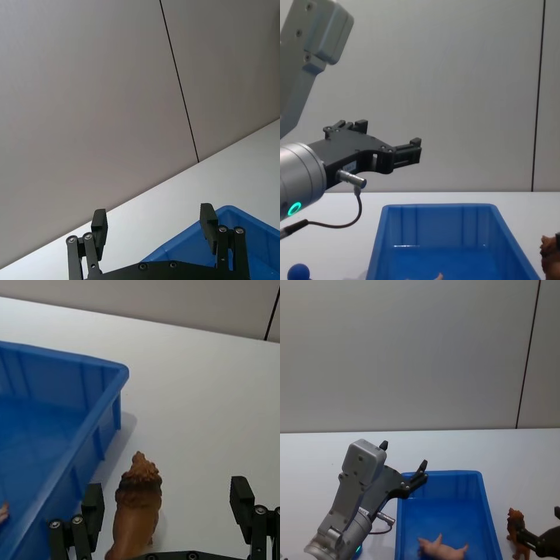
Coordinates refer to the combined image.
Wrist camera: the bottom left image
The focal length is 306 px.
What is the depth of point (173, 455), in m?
0.319
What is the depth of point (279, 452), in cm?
32.9
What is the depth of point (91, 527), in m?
0.149
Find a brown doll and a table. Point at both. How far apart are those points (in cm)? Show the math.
Brown doll: at (136, 506), depth ≈ 20.9 cm
Table: at (260, 404), depth ≈ 38.9 cm
Gap in the image plane ≈ 16.4 cm
Depth gap = 38.9 - 20.9 = 18.0 cm
Straight-line distance = sqrt(gap in the image plane^2 + depth gap^2) = sqrt(16.4^2 + 18.0^2) = 24.4 cm
